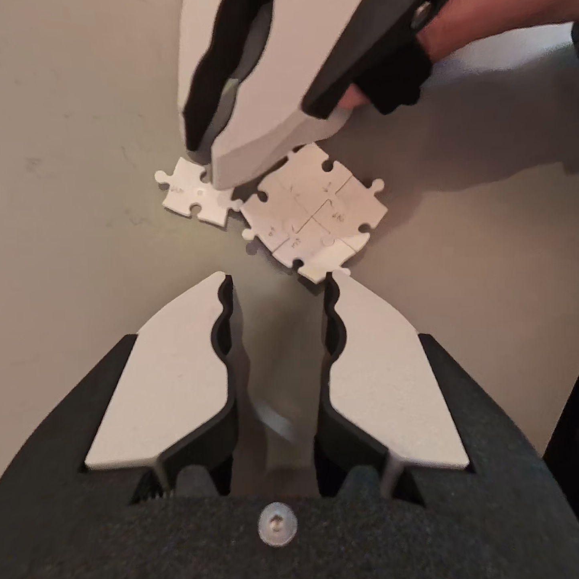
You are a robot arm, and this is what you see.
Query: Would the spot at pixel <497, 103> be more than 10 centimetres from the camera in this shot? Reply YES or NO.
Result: YES
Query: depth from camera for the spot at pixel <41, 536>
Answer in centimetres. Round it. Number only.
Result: 5
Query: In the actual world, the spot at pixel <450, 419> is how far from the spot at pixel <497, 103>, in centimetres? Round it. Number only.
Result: 19
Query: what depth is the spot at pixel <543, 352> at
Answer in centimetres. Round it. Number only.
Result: 16
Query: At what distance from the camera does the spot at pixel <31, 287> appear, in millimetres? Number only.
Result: 138
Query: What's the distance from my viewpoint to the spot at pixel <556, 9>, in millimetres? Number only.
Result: 121
